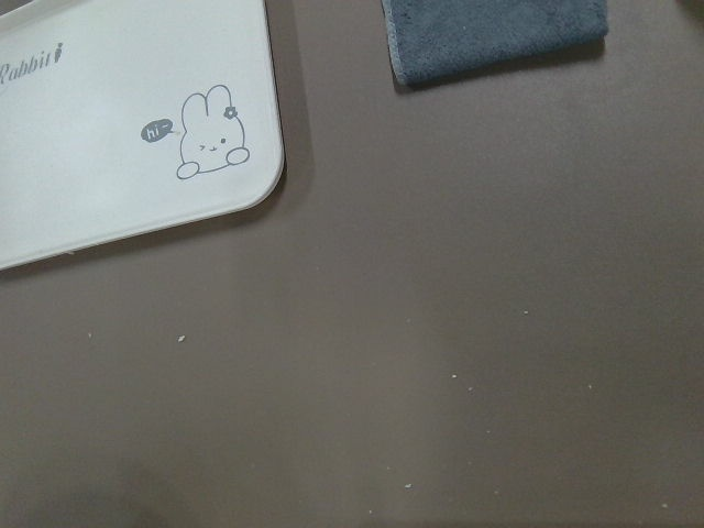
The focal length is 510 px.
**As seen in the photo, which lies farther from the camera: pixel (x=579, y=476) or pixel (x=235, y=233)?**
pixel (x=235, y=233)

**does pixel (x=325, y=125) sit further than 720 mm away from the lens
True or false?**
False.

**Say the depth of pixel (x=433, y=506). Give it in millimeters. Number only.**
294

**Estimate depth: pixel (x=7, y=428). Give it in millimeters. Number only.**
405

